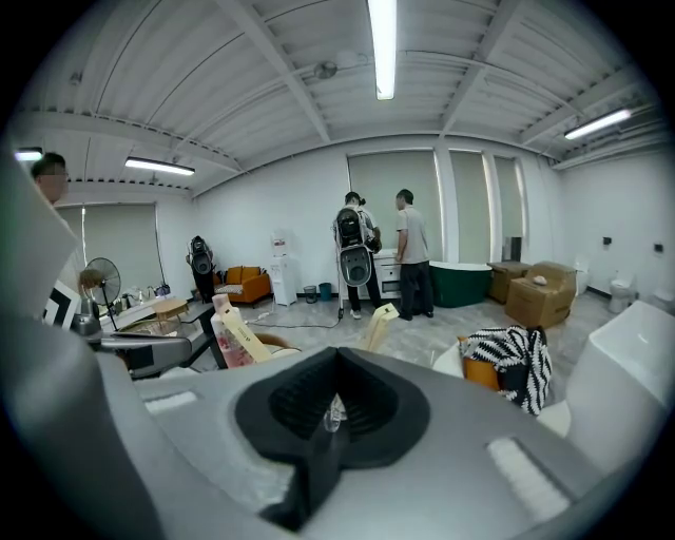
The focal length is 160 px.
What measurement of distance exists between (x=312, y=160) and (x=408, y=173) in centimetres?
176.5

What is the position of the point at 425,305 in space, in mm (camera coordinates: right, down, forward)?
(1139, 467, 1909)

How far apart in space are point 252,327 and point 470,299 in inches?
126.66

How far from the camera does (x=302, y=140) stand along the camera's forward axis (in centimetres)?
239.1

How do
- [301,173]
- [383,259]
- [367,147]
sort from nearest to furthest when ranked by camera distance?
[383,259], [367,147], [301,173]

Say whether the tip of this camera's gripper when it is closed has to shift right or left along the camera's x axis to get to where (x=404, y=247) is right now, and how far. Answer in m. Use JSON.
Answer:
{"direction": "right", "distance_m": 0.752}

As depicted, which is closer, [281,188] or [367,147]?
[367,147]

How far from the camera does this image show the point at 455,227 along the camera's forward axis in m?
2.338

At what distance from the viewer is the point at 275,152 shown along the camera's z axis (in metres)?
2.527

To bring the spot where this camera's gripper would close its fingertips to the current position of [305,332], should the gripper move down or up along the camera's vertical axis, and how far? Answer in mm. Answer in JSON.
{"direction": "down", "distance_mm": 735}

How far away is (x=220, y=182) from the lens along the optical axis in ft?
9.630

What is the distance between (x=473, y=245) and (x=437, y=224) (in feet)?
2.649

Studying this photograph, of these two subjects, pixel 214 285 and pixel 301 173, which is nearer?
pixel 301 173

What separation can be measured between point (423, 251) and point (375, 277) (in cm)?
66.7

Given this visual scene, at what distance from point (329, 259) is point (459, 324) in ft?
7.344

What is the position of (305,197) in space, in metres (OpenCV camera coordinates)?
(-0.613, -1.334, 2.777)

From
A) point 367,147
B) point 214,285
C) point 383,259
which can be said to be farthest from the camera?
point 214,285

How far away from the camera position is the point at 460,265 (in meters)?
2.136

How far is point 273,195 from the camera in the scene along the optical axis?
9.404 ft

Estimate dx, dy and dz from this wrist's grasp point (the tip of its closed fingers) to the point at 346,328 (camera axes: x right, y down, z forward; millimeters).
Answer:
(106, 668, 1774)

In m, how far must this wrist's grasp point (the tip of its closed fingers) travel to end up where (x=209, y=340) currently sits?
0.339

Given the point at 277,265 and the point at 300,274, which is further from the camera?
the point at 300,274

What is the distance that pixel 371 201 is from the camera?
2671mm

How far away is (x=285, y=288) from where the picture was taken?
9.066 ft

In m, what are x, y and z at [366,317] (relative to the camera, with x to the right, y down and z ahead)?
(0.378, 0.651, 2.077)

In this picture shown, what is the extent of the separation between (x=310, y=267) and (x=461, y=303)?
2.594 m

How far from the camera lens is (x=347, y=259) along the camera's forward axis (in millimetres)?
1776
